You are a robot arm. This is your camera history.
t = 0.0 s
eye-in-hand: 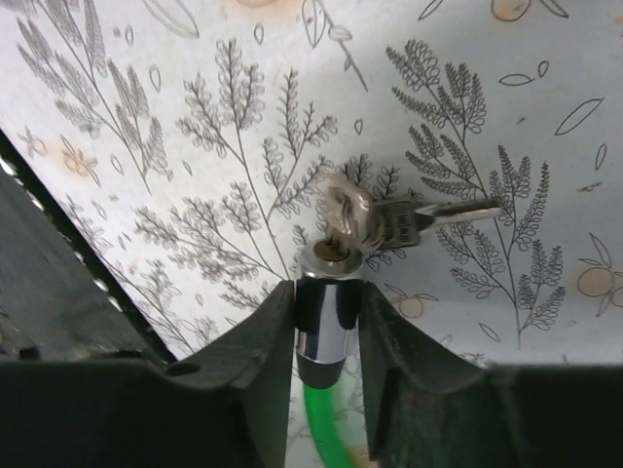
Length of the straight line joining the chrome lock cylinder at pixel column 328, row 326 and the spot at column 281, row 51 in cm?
About 8.4 cm.
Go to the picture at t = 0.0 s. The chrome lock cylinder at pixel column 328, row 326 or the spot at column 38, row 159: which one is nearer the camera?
The chrome lock cylinder at pixel column 328, row 326.
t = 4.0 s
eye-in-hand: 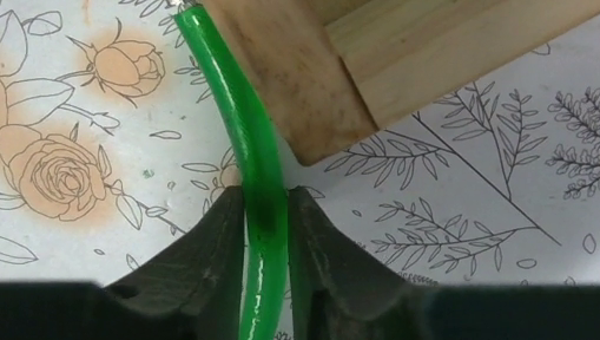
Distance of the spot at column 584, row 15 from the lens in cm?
About 8.8 cm.
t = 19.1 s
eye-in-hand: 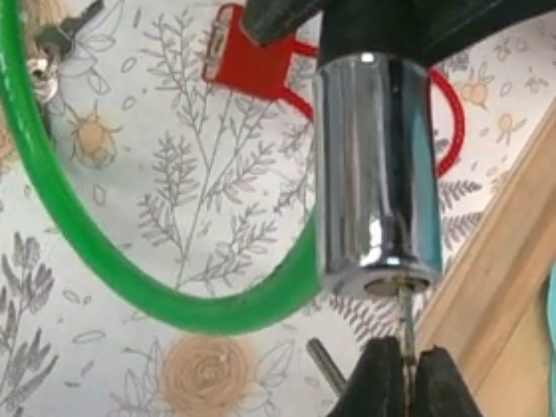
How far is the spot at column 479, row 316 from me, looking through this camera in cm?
About 40.6 cm.
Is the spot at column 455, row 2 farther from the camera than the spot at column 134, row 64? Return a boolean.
False
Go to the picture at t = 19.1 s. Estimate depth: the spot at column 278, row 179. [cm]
About 40.1 cm.
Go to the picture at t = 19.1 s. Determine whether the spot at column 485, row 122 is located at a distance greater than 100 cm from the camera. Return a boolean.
False
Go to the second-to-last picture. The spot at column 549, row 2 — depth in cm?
About 8.6 cm.
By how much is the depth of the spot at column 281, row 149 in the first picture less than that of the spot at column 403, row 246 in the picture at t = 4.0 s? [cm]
3.0 cm.
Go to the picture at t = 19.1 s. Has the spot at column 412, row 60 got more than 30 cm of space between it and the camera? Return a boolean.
False
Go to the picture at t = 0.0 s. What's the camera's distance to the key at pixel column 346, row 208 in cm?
About 12.8 cm.
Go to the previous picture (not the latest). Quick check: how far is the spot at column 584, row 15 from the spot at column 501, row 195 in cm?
About 8.1 cm.
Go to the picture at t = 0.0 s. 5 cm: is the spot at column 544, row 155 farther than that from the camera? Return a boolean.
True
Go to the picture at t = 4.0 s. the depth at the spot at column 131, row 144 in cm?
About 14.4 cm.
